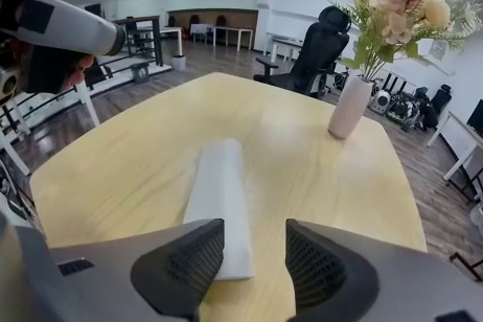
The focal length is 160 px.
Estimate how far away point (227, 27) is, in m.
4.327
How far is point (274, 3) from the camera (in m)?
3.743
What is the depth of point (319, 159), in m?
0.269
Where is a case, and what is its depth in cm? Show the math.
Location: (220, 192)
Endpoints: (184, 213), (247, 207)
Size in the image = √((247 - 184)² + (213 - 207)²) = 63 px
Physical size ≈ 6.6 cm
Depth = focal length × physical size / size in the image = 160 × 6.6 / 63 = 16.8 cm
